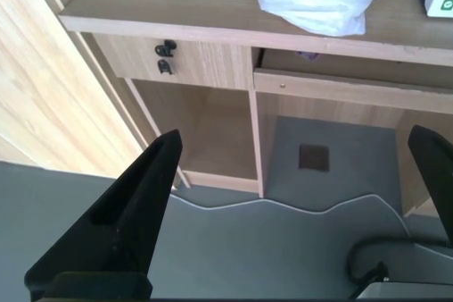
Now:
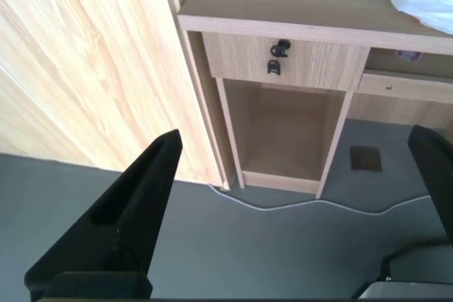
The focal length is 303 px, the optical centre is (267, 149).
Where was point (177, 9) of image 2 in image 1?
[59, 10]
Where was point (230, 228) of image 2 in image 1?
[172, 227]
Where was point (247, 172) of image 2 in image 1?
[188, 172]
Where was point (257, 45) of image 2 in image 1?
[146, 45]
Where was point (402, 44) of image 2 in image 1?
[273, 43]
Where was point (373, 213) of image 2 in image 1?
[315, 211]
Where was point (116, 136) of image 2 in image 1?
[47, 136]
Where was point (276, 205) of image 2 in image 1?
[220, 205]
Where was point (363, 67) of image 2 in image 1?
[251, 66]
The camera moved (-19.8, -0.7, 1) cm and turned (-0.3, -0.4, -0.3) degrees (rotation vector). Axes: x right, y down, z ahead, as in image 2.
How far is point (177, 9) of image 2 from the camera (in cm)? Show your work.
Match in image 1: (59, 10)
Lens distortion: small
Without the rotation = (59, 10) rotated by (0.3, 0.4, 0.3) degrees = (62, 8)
Shift in x = 62 − 177 = -115 px
Pixels from centre = 62 − 267 = -205 px
Depth = (focal length × move right − pixels from centre × move ahead) ÷ shift = (303 × (-19.8) − (-205) × 1) ÷ (-115) = (-5999.4 − (-205)) ÷ (-115) = -5794.4 ÷ (-115) = 50.4 cm
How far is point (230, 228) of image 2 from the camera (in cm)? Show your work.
Match in image 1: (172, 227)
Lens distortion: small
Without the rotation = (172, 227) rotated by (0.3, 0.4, 0.3) degrees = (174, 225)
Shift in x = 174 − 230 = -56 px
Pixels from centre = 174 − 267 = -93 px
Depth = (focal length × move right − pixels from centre × move ahead) ÷ shift = (303 × (-19.8) − (-93) × 1) ÷ (-56) = (-5999.4 − (-93)) ÷ (-56) = -5906.4 ÷ (-56) = 105.5 cm
